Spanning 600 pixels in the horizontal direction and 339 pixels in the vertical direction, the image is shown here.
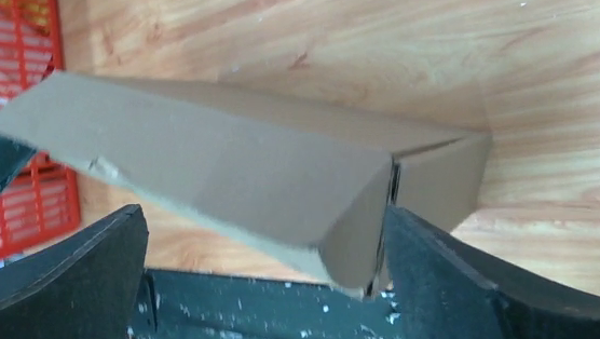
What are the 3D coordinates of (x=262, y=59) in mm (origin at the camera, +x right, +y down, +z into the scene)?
(-36, -103, 435)

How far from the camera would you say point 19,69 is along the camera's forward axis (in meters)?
0.551

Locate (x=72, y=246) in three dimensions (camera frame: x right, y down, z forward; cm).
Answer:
(-5.3, 1.8, 10.4)

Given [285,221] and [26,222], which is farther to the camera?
[26,222]

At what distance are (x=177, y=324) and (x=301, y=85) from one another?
0.326 metres

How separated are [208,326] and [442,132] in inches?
13.88

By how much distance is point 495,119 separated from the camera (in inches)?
13.22

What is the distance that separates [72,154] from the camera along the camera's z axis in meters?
0.236

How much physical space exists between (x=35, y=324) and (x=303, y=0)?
0.373 metres

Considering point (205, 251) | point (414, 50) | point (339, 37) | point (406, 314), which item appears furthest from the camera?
point (205, 251)

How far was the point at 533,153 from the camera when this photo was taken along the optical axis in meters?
0.326

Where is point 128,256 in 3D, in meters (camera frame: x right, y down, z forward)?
(-0.049, 0.025, 0.130)

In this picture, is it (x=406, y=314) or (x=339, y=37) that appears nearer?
(x=406, y=314)

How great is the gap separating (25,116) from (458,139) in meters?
0.268

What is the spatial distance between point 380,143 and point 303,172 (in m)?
0.044

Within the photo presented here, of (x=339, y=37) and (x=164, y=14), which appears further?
(x=164, y=14)

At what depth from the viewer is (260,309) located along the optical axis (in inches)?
18.69

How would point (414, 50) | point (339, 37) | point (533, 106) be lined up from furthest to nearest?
point (339, 37) → point (414, 50) → point (533, 106)

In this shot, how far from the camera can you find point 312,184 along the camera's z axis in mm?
183

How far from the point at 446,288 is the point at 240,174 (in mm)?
110

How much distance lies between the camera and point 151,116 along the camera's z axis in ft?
0.798

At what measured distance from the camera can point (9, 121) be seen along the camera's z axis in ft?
0.926

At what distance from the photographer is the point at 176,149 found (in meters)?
0.218
